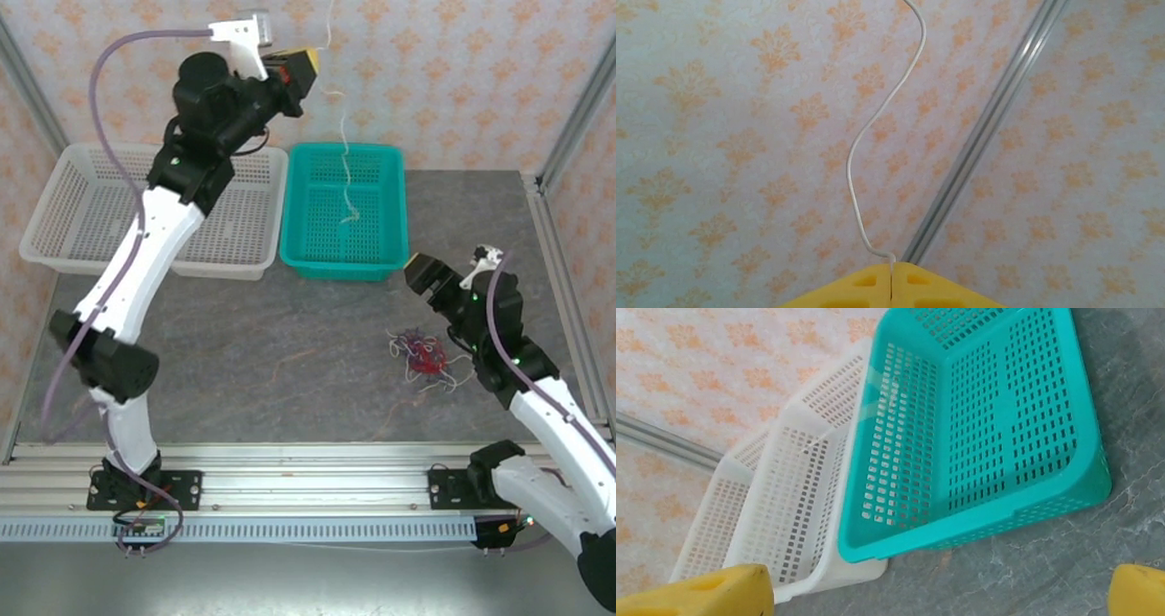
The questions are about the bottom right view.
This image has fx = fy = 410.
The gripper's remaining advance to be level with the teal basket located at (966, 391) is 419 millimetres.
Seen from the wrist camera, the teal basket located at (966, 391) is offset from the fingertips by 34 millimetres to the right.
